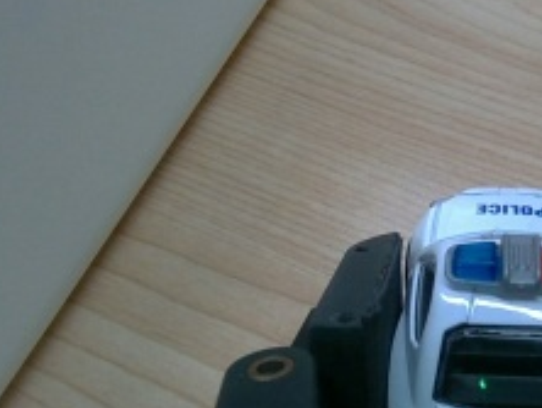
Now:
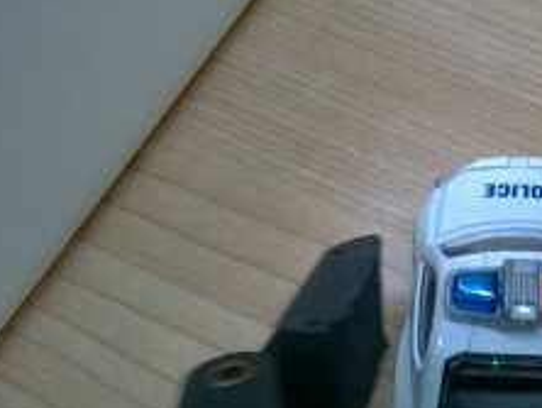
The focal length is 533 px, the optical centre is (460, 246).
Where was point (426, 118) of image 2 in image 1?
[382, 170]
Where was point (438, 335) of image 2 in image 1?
moved
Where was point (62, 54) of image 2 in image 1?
[40, 144]
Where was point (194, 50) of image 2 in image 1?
[169, 120]
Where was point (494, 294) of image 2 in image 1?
moved
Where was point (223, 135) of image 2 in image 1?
[199, 197]
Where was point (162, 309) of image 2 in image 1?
[145, 365]
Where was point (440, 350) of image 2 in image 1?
moved
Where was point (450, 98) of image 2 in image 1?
[405, 149]
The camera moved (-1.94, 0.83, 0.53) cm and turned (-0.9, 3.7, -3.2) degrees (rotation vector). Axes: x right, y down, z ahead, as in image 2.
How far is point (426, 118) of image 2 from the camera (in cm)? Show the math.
Same point in image 1: (382, 170)
Lens distortion: small
Without the rotation = (382, 170) rotated by (0.9, -3.7, 3.2) degrees = (351, 155)
Shift in x = 351 - 426 = -75 px
Pixels from centre = 351 - 460 = -109 px
Depth = (focal length * move right - pixels from centre * move ahead) / shift = (533 * (-1.94) - (-109) * 0.53) / (-75) = (-1034.02 - (-57.77)) / (-75) = -976.25 / (-75) = 13.0 cm
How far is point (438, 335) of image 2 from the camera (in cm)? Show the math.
Same point in image 1: it moved, so can't triangulate
Depth: about 7.9 cm
